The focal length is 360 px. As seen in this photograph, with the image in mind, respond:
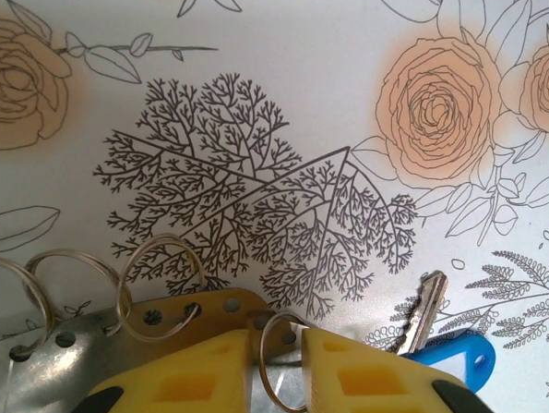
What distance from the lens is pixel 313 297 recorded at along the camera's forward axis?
10.0 centimetres

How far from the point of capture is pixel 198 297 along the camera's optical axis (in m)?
0.091

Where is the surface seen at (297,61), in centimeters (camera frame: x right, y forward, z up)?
(0.6, 8.8, 3.5)

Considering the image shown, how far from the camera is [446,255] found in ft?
0.358

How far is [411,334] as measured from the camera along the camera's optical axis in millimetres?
111

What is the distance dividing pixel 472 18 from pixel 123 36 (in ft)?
0.295

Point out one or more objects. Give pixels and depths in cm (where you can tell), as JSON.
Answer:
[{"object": "keyring", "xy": [268, 360]}, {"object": "silver key", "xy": [423, 309], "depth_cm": 11.0}, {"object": "blue tag", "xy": [460, 356], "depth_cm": 11.4}, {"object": "perforated metal plate", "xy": [54, 379], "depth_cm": 8.6}]

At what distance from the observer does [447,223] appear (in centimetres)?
10.7

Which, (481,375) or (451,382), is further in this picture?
(481,375)

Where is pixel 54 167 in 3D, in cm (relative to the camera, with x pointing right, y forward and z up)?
(-4.9, 7.8, 0.9)

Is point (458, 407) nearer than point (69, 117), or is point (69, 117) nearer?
point (458, 407)

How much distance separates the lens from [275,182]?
92 mm

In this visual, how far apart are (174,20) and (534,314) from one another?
14.3cm

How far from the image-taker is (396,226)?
0.338ft

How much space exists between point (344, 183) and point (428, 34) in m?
0.045

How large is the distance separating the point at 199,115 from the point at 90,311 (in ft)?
0.178

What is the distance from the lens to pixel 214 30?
8.2cm

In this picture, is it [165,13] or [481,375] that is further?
[481,375]
